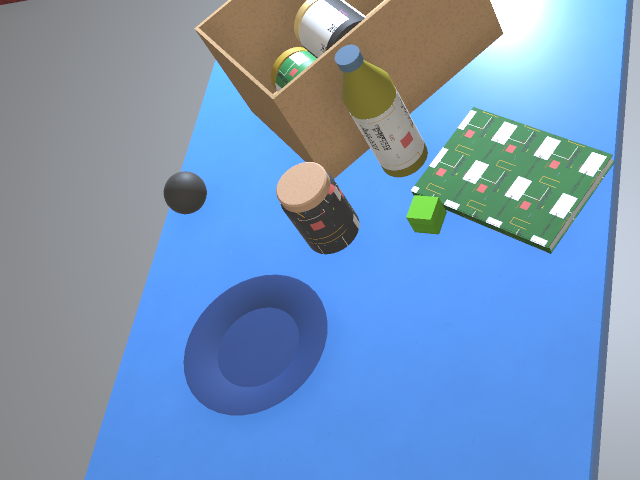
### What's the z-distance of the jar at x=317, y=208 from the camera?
About 1.34 m.

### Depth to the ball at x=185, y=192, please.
About 1.50 m.

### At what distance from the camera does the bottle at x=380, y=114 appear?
About 1.34 m.

